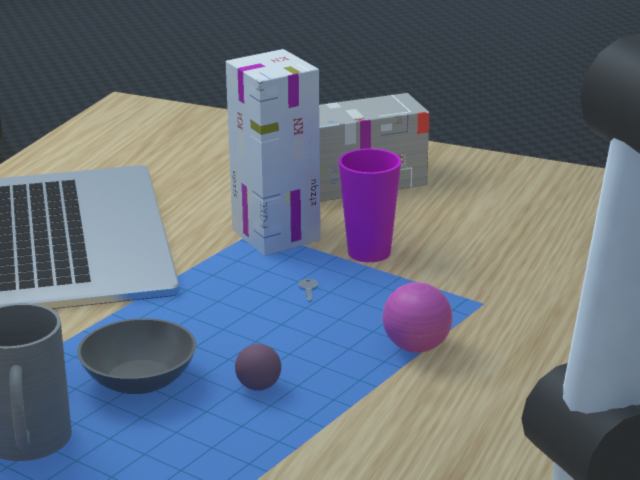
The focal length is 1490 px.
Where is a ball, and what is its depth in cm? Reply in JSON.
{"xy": [258, 367], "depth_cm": 134.4}
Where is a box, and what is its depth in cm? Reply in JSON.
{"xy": [274, 150], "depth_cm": 156.5}
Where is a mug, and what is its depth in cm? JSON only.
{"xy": [32, 383], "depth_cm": 124.2}
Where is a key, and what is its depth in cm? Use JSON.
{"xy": [308, 287], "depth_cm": 154.0}
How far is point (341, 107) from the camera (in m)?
1.747
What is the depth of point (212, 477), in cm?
124.8
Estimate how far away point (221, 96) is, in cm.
376.6
